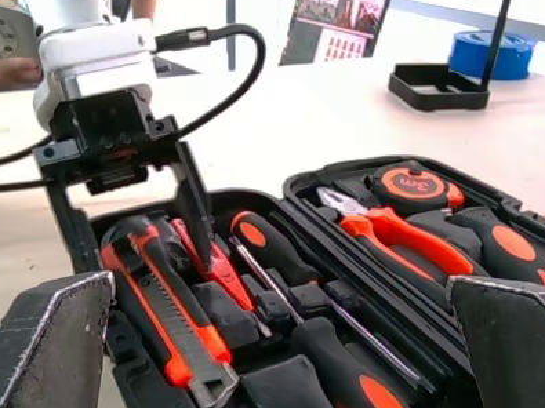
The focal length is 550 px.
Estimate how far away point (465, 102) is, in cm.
63.9
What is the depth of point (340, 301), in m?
0.294
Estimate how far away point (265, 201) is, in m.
0.372
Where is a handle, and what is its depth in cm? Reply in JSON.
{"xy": [266, 243], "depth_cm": 33.0}
